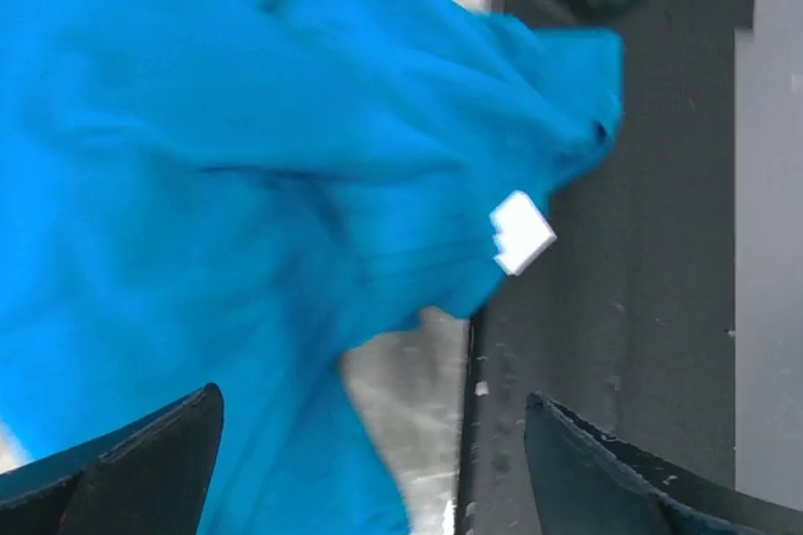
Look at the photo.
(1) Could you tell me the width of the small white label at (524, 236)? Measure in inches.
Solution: The real-world width of the small white label at (524, 236) is close to 0.9 in.
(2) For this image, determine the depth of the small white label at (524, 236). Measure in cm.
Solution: Along the camera's viewing axis, the small white label at (524, 236) is 22.5 cm out.
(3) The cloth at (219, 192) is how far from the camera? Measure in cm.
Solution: The cloth at (219, 192) lies at roughly 19.6 cm from the camera.
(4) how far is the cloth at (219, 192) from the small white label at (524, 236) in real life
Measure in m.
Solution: Taking depth into account, the small white label at (524, 236) and the cloth at (219, 192) are 0.120 m apart.
